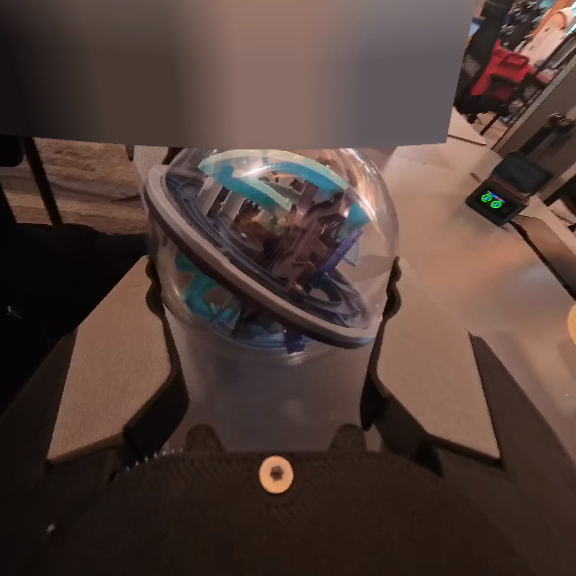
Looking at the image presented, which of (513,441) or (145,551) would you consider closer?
(145,551)

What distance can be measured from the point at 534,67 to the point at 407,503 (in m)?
3.36

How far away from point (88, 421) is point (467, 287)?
42.0 centimetres

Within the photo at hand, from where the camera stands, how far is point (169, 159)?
0.21 metres

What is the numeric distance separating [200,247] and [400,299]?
0.249ft

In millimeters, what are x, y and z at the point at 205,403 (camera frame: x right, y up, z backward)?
(-60, -80, -200)

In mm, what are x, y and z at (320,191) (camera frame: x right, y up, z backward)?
(14, 45, -129)

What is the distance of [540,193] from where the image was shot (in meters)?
0.73

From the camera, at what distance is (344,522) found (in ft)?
0.15

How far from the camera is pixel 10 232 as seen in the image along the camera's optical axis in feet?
0.93

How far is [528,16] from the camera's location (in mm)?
2349

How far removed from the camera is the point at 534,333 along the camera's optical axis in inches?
14.60

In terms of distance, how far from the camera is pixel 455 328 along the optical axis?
0.09m

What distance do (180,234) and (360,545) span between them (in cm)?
10.3

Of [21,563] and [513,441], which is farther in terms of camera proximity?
[513,441]

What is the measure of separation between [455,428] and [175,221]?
110 mm

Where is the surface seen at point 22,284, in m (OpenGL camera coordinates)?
(-0.289, 0.005, -0.294)

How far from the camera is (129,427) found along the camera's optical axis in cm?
6.0

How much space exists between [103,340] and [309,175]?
103 mm

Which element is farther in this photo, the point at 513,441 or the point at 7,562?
the point at 513,441

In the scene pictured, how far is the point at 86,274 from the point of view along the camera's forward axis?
0.36m
